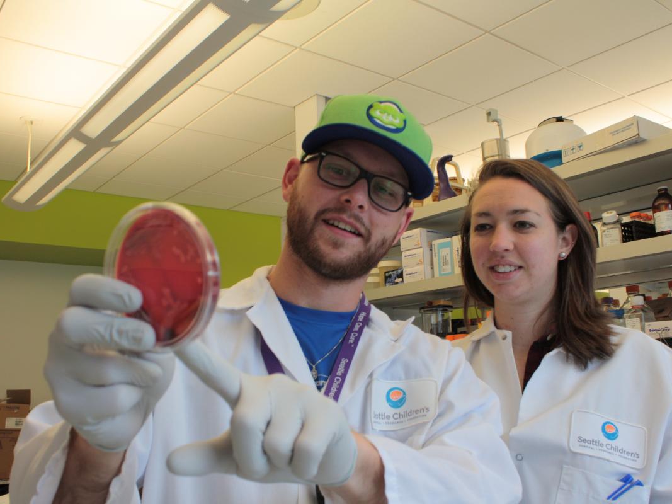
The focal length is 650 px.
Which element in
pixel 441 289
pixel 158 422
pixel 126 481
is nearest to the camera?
pixel 126 481

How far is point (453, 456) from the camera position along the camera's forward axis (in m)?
1.14

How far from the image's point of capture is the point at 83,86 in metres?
4.23

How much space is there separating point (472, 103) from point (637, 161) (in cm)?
232

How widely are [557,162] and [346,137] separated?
1758 mm

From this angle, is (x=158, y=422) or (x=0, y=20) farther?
(x=0, y=20)

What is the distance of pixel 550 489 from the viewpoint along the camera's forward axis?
1600mm

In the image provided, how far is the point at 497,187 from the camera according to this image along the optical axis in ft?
6.22

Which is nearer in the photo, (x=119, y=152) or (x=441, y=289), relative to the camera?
(x=441, y=289)

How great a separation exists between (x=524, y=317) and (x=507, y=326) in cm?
6

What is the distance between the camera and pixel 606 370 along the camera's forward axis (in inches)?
68.0

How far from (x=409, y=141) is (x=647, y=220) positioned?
1.56m

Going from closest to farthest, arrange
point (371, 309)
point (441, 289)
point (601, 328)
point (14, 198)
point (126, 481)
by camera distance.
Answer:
point (126, 481) → point (371, 309) → point (601, 328) → point (441, 289) → point (14, 198)

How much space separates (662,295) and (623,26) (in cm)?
168

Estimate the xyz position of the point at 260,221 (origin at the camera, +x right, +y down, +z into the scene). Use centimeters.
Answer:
(-89, -36, 762)

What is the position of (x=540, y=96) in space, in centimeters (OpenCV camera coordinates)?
(146, -111, 461)

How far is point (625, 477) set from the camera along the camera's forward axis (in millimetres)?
1605

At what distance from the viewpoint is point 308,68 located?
4.09m

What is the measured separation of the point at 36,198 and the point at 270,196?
2.72m

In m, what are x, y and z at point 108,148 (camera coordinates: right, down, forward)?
(-1.36, -0.61, 3.83)

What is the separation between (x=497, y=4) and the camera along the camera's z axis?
11.4 feet

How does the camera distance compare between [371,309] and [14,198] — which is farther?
[14,198]

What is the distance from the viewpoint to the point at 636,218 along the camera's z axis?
249cm
